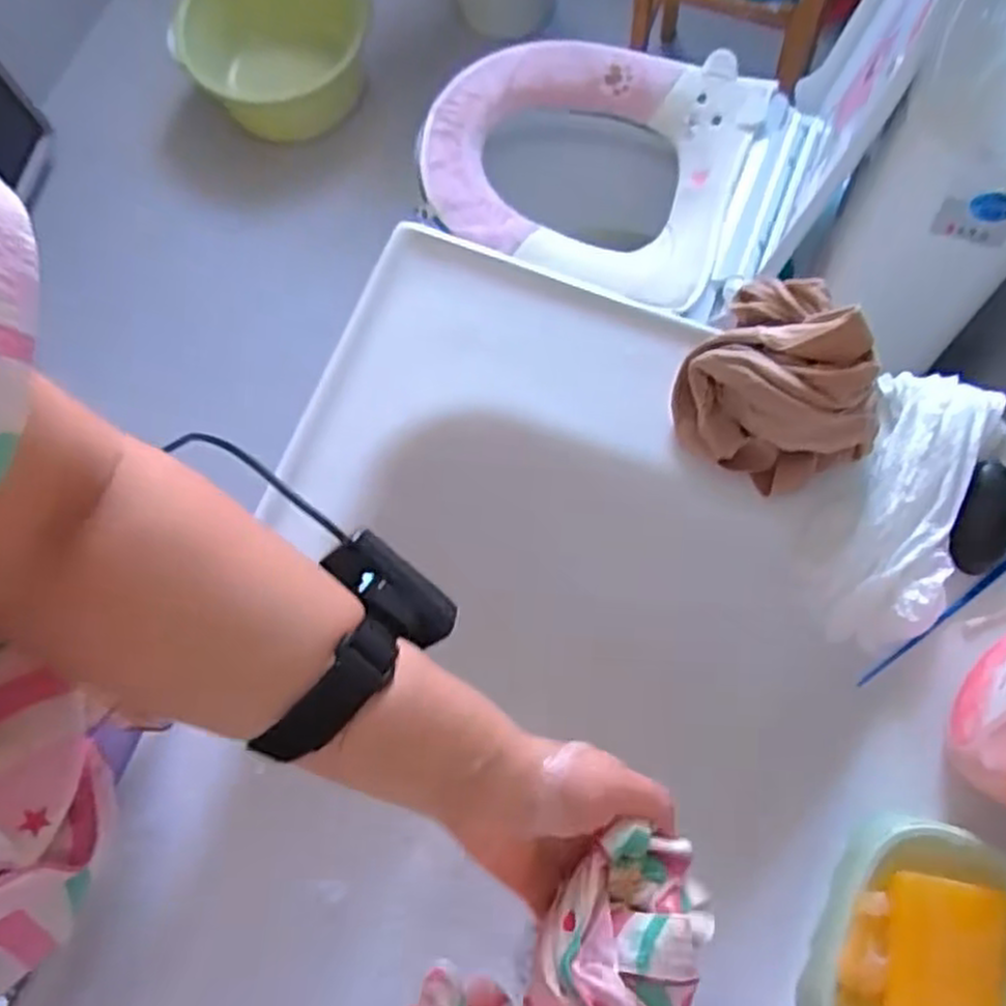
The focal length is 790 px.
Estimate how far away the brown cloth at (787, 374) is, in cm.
42.6
